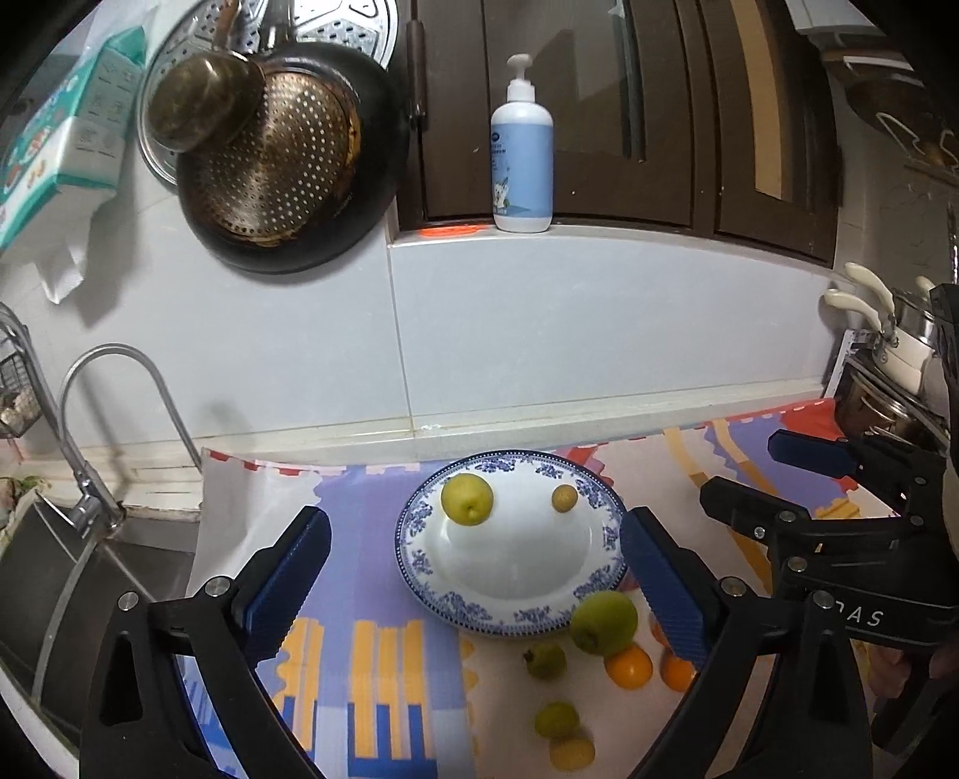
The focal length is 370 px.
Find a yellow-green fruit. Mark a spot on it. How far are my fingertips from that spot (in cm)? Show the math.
Where the fingertips would meet: pixel (474, 503), depth ≈ 13.1 cm
Yellow-green fruit: pixel (467, 498), depth ≈ 32.6 cm
Ahead = object depth - fingertip depth = 32.6 - 13.1 = 19.5 cm
Right of the fingertips ≈ -0.6 cm
Down from the fingertips ≈ 4.7 cm
Straight-line distance = √(ahead² + right² + down²) = √(19.5² + (-0.6)² + 4.7²) = 20.1 cm
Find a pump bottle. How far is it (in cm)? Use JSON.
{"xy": [521, 156], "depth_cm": 27.7}
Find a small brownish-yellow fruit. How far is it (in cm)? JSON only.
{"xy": [563, 498], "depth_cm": 34.6}
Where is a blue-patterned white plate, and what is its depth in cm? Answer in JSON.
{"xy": [419, 557], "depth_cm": 30.5}
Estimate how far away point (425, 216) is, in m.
0.356
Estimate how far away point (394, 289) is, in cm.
32.8
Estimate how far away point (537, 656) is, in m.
0.210
